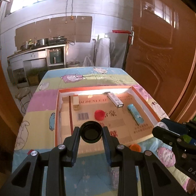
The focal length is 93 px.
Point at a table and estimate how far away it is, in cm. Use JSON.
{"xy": [43, 104], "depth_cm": 29.4}
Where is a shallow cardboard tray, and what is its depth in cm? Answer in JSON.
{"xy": [57, 114], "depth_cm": 23.4}
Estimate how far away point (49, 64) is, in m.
1.467
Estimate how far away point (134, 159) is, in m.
0.064
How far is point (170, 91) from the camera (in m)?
0.462
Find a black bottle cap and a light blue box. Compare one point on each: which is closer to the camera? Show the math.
Black bottle cap: pixel (91, 133), depth: about 11.8 cm
Light blue box: pixel (135, 114), depth: about 26.8 cm
Compare the depths: 11.8 < 26.8
Answer: black bottle cap
